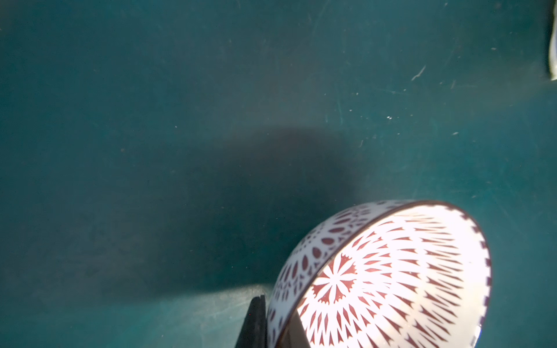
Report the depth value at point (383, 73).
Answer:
~0.134 m
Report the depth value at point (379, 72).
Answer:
~0.134 m
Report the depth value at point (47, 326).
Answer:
~0.113 m
